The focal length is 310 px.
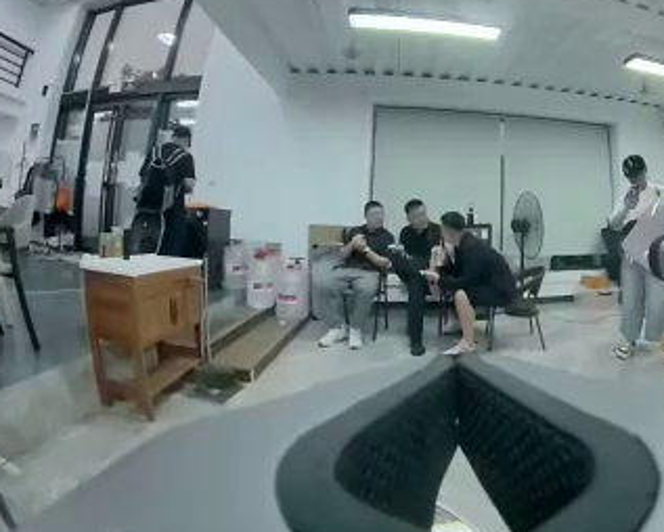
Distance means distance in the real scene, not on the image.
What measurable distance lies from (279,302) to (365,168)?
1.826 metres

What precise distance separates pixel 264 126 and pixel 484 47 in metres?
2.820

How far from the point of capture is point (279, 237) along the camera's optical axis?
4.054 meters

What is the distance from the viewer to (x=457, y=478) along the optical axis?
3.911 ft

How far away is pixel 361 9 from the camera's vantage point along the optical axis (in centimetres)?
181.0

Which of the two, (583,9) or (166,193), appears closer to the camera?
(583,9)

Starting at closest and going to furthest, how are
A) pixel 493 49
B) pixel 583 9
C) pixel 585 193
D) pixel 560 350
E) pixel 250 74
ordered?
pixel 583 9 < pixel 560 350 < pixel 493 49 < pixel 585 193 < pixel 250 74

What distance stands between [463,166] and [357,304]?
88.10 inches

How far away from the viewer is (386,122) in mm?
3701

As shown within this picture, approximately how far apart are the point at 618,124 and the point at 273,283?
476.3 centimetres

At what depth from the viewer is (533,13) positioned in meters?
1.651

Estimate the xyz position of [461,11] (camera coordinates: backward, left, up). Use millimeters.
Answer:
(-1900, -930, 2083)

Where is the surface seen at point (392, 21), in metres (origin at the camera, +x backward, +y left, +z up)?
(-1.820, -0.320, 1.723)

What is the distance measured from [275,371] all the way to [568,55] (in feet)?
12.731

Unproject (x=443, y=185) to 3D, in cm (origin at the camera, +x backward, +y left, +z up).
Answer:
(-365.8, -134.0, 98.0)

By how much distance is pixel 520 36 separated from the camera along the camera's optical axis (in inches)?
79.47

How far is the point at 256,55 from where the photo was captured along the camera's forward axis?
2.862 metres

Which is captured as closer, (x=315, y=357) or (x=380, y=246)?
(x=315, y=357)

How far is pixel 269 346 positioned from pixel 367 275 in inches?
38.03

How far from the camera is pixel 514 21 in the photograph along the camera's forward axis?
1838mm

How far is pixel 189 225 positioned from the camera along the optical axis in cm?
337.4

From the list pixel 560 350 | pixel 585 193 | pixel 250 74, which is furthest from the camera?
pixel 250 74

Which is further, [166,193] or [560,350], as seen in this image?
[166,193]
